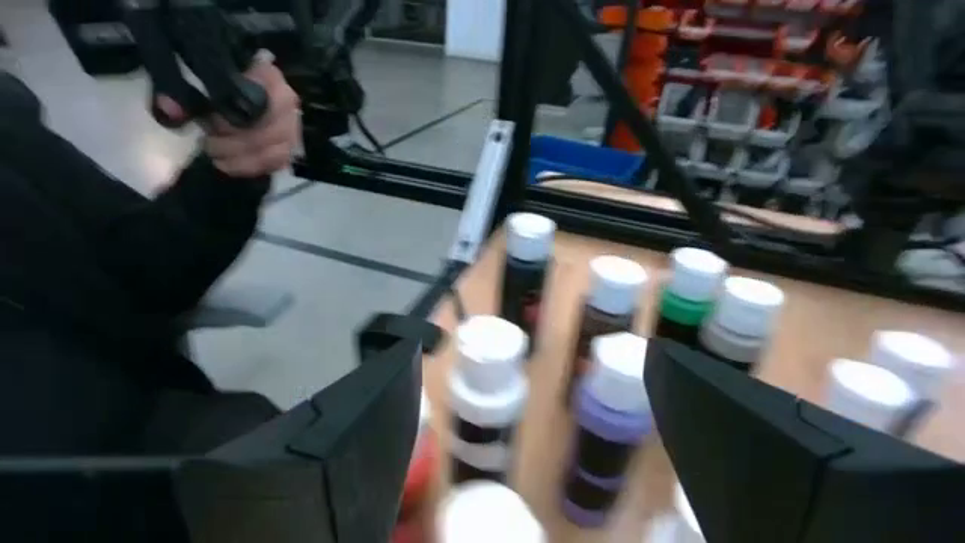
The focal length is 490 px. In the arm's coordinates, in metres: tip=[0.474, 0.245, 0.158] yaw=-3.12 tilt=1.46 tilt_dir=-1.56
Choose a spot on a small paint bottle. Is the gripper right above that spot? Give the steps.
Small paint bottle: pixel (487, 376)
Where the gripper would land: (513, 517)
Gap right in the picture: about -0.006 m
Gap up in the picture: about 0.070 m
Picture right, in the arm's axes = (cos(yaw), sin(yaw)) = (cos(-3.12), sin(-3.12)) = (-1.000, -0.022)
Picture up, in the arm's axes = (-sin(yaw), cos(yaw)) = (0.022, -1.000)
Move = gap right * picture right + gap up * picture up = -0.006 * (-1.000, -0.022) + 0.070 * (0.022, -1.000) = (0.008, -0.070) m
Goal = tip + move = (0.474, 0.245) + (0.008, -0.070) = (0.482, 0.175) m
Length of the move = sqrt(0.008^2 + (-0.070)^2) = 0.070 m
Lined up (within 0.02 m)? 0.070 >= 0.02, so no
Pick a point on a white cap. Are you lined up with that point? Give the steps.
White cap: pixel (618, 276)
Where the gripper would land: (513, 517)
Gap right in the picture: about 0.062 m
Gap up in the picture: about 0.140 m
Picture right, in the arm's axes = (cos(yaw), sin(yaw)) = (cos(-3.12), sin(-3.12)) = (-1.000, -0.022)
Picture up, in the arm's axes = (-sin(yaw), cos(yaw)) = (0.022, -1.000)
Move = gap right * picture right + gap up * picture up = 0.062 * (-1.000, -0.022) + 0.140 * (0.022, -1.000) = (-0.059, -0.141) m
Goal = tip + move = (0.474, 0.245) + (-0.059, -0.141) = (0.415, 0.104) m
Length of the move = sqrt((-0.059)^2 + (-0.141)^2) = 0.153 m
Lined up (within 0.02 m)? 0.153 >= 0.02, so no
